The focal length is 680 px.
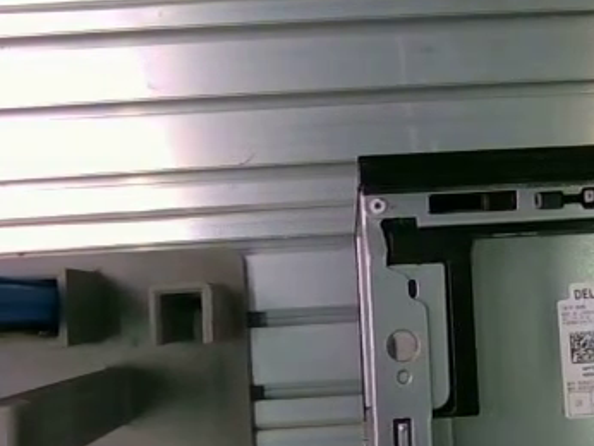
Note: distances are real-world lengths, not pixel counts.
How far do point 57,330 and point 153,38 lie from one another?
6.60 inches

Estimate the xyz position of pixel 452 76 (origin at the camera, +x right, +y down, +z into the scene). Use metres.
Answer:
(0.087, -0.081, 0.377)

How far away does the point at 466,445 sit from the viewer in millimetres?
202

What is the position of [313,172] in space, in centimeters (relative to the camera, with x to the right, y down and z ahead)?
(1.0, -2.7, 37.7)

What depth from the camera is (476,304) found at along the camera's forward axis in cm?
20.7

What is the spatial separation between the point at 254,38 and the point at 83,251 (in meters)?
0.150

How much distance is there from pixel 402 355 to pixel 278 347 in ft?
0.592

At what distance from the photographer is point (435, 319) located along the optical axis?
0.641ft

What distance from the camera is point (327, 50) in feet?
1.261

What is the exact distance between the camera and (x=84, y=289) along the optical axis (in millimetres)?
355

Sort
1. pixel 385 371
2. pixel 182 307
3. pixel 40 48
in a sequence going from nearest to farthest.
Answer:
pixel 385 371, pixel 182 307, pixel 40 48

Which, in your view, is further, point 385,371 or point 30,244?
point 30,244

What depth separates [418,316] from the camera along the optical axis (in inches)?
7.67

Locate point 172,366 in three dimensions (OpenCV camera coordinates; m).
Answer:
(-0.066, 0.077, 0.368)

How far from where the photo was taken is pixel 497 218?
0.201 meters

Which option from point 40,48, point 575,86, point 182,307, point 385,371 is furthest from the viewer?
point 40,48

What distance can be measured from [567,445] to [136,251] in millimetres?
252

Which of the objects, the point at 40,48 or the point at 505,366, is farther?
the point at 40,48

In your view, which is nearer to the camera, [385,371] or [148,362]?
[385,371]

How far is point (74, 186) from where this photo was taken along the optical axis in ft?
1.271

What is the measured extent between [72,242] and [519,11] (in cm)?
27.8

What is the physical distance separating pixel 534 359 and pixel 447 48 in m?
0.224

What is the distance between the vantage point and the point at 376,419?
19.2 centimetres
